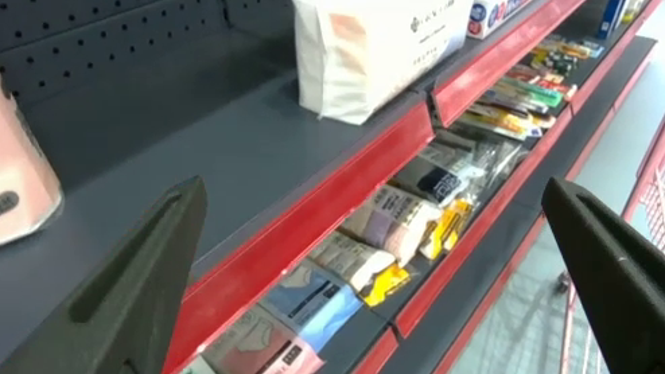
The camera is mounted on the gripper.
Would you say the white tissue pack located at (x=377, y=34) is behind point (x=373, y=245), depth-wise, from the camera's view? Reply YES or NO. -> NO.
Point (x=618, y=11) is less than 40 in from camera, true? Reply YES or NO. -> NO.
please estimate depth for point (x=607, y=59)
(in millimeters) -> 1419 mm.
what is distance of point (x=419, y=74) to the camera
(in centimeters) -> 42.4 cm.
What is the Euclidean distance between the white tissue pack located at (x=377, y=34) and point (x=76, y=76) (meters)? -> 0.349 m.
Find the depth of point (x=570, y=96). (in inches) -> 48.3 in.
